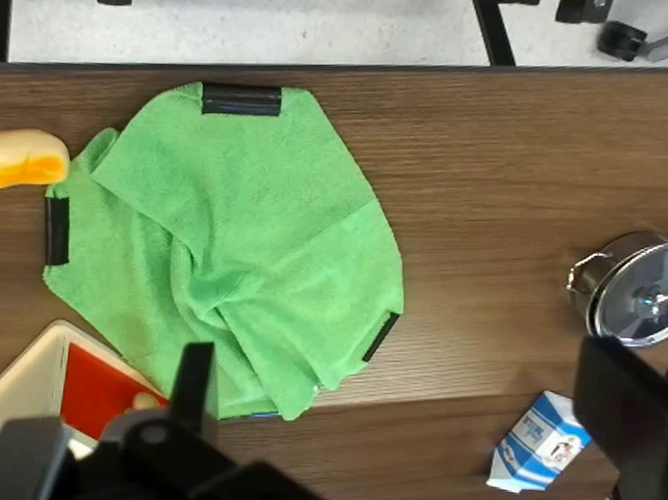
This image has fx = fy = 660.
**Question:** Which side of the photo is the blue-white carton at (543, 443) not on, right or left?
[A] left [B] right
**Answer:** A

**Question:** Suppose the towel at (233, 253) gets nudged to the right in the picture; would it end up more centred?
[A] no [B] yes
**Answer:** B

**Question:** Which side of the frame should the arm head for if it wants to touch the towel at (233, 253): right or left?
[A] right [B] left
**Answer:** B

